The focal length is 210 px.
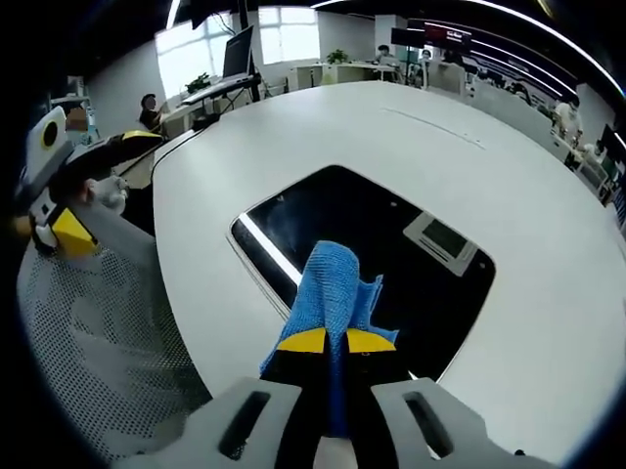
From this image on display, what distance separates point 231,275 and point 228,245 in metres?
0.034

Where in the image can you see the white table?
(510, 176)

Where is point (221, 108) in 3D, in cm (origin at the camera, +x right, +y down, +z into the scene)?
(-132.0, -166.8, 203.7)

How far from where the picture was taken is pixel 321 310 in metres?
0.111

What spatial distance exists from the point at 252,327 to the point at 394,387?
4.37 inches

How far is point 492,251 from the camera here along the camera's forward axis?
0.156 metres

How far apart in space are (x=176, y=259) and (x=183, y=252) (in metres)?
0.011

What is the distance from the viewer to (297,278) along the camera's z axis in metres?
0.151

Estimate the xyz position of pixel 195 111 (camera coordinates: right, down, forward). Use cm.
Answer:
(-132.6, -130.2, 151.9)

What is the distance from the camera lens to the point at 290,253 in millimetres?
166

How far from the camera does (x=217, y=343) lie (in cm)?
12.4

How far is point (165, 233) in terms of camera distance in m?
0.205

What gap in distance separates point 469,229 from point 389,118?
34.1 cm

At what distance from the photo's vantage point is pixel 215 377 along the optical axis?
0.351 feet

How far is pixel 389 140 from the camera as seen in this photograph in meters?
0.311

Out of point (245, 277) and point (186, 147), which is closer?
point (245, 277)

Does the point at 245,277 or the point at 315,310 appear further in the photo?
the point at 245,277

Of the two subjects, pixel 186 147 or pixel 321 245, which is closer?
pixel 321 245
